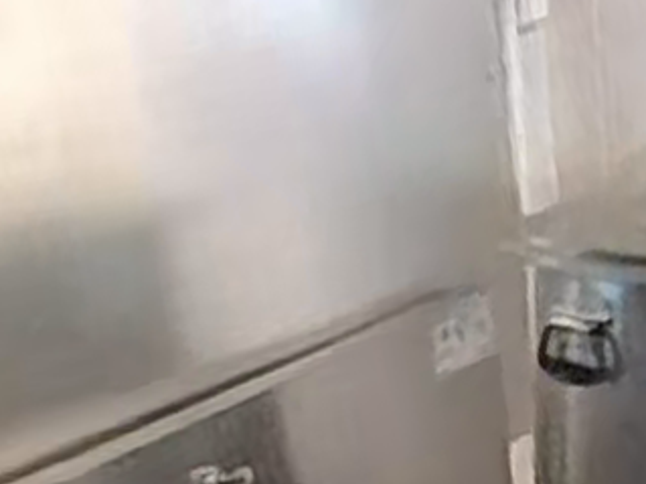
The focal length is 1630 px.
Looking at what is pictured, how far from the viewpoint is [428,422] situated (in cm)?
207.9

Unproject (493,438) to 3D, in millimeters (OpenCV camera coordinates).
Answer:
(226, 262, 2172)

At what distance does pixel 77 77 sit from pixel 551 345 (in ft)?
1.99

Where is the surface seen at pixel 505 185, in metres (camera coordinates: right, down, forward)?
(0.278, -0.086, 2.519)

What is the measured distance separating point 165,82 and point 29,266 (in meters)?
0.28

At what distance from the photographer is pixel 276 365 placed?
1856 millimetres

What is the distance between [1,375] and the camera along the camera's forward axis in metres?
2.03

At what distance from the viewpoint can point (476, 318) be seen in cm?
211.9

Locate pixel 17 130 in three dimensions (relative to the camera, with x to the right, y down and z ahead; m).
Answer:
(-0.341, -0.124, 1.807)

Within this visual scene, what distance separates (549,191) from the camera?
238.5 cm

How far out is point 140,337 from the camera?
2.18 m

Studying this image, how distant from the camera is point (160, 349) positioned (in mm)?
2194

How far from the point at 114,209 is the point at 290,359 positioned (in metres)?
0.32

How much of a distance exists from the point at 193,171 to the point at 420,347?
0.37 metres

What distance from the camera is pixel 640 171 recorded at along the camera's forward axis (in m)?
2.35

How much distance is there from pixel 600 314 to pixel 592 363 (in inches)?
2.21

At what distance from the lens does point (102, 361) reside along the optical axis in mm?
2144
